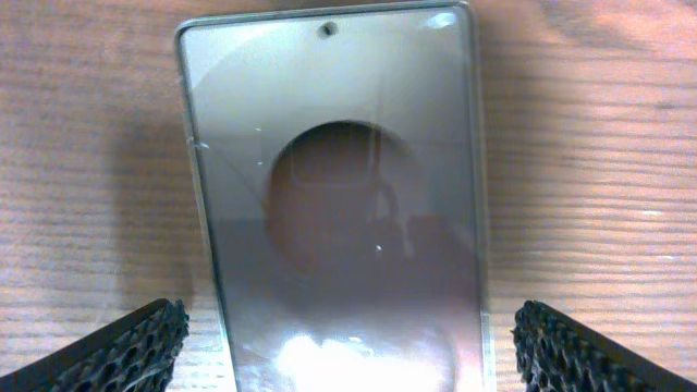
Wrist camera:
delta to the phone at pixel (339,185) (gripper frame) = 0.1 in left, 1.2 in up, 1.0 in forward
